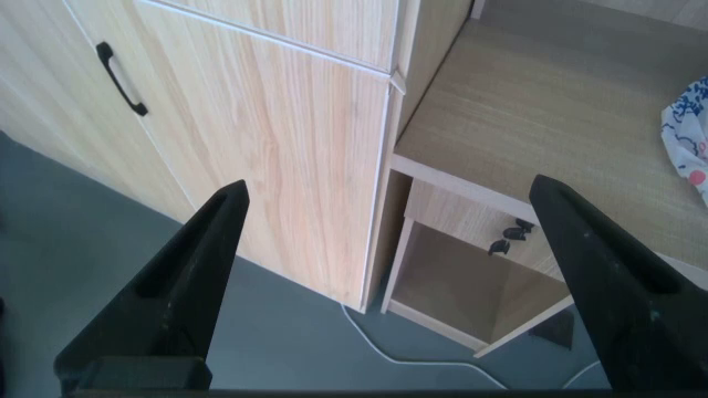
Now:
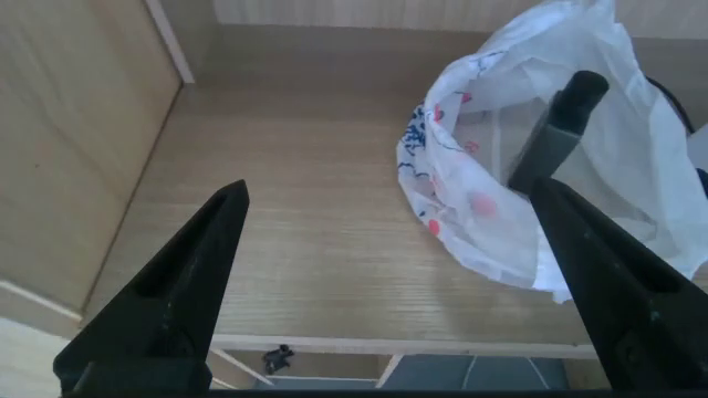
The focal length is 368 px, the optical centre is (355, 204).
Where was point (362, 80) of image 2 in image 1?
[624, 53]
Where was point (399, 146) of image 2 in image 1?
[667, 110]
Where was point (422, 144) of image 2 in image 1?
[694, 111]
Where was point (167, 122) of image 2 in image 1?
[455, 38]
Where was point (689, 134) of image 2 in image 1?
out of view
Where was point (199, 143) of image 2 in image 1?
[481, 60]
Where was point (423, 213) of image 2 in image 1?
[682, 167]
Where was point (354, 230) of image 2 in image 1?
[611, 161]
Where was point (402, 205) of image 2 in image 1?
[660, 157]
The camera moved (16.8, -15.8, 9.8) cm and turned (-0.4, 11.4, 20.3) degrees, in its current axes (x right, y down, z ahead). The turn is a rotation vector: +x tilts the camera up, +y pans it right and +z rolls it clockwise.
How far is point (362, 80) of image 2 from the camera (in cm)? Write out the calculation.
In image 1: (624, 53)
Lens distortion: small
Corrected for the turn = (624, 53) rotated by (0.4, -11.4, -20.3) degrees = (467, 1)
Disparity in x = 467 − 362 = 105 px
Pixels from centre = 467 − 355 = 112 px
Depth = (focal length × move right − pixels from centre × move ahead) ÷ disparity = (368 × 16.8 − 112 × 9.8) ÷ 105 = (6182.4 − 1097.6) ÷ 105 = 5084.8 ÷ 105 = 48.4 cm
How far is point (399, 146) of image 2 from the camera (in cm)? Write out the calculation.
In image 1: (667, 110)
Lens distortion: small
Corrected for the turn = (667, 110) rotated by (0.4, -11.4, -20.3) degrees = (516, 40)
Disparity in x = 516 − 399 = 117 px
Pixels from centre = 516 − 355 = 161 px
Depth = (focal length × move right − pixels from centre × move ahead) ÷ disparity = (368 × 16.8 − 161 × 9.8) ÷ 117 = (6182.4 − 1577.8) ÷ 117 = 4604.6 ÷ 117 = 39.4 cm
